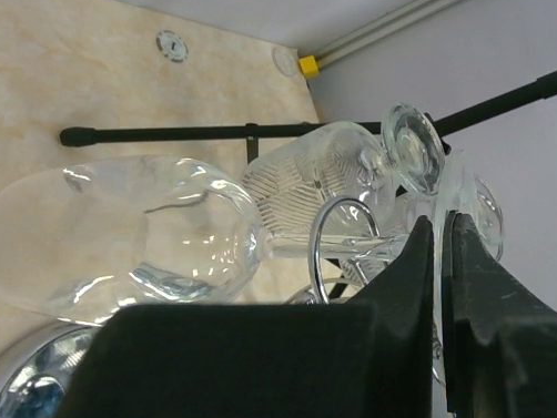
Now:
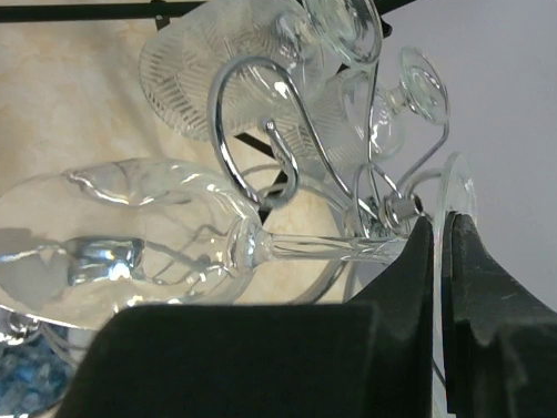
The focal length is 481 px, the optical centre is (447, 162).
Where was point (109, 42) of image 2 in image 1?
[203, 154]
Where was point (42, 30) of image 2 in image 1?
[153, 145]
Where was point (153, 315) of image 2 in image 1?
on the gripper
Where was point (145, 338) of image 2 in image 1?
on the gripper
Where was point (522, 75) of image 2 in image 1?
out of view
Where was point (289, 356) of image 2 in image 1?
on the gripper
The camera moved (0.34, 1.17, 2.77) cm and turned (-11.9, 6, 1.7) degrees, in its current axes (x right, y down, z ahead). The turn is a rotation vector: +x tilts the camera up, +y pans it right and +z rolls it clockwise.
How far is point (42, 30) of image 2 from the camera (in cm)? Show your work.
Match in image 1: (153, 145)
Lens distortion: too large to triangulate
Depth ≈ 43.5 cm
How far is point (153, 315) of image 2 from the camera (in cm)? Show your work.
Match in image 1: it moves with the camera, so can't triangulate
Depth ≈ 3.3 cm
